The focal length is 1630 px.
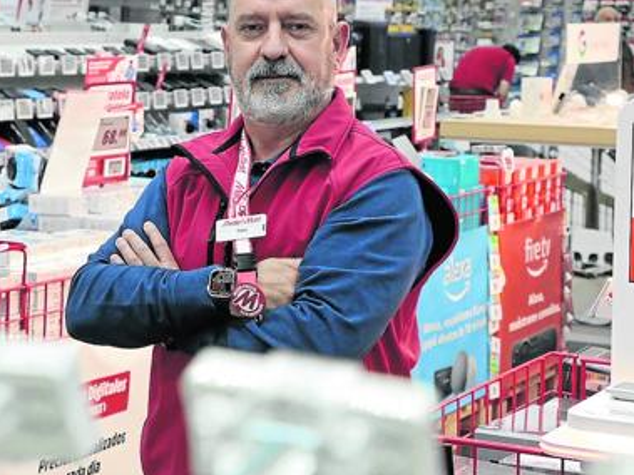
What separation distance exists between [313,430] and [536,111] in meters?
6.72

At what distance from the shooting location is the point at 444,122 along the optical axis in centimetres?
691

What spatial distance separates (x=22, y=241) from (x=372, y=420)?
308 centimetres

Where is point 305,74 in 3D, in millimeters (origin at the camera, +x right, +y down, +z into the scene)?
(-17, -240, 2399)

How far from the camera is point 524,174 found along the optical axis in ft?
18.9

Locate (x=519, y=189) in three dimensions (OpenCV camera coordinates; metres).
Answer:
(0.71, -0.17, 5.70)

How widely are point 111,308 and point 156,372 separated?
12 centimetres

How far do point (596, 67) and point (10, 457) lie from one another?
23.5 feet

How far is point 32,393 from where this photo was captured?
0.87 meters

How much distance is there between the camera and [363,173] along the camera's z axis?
236 centimetres

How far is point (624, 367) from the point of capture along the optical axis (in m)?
2.70

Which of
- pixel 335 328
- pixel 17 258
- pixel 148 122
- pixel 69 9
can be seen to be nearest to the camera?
pixel 335 328

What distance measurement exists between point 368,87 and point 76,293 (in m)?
7.77

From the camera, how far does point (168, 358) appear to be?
2.40 metres

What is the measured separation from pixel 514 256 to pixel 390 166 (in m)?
3.40

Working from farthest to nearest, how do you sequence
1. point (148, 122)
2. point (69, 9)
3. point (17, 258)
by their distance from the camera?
point (69, 9) > point (148, 122) > point (17, 258)

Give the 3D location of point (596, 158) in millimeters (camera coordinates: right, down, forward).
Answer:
(1171, -333, 6847)

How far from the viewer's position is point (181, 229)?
8.14ft

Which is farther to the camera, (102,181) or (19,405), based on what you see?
(102,181)

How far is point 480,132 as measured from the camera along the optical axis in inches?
268

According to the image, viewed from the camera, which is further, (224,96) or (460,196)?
(224,96)

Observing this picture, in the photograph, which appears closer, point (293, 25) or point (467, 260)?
point (293, 25)

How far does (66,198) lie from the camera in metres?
4.35
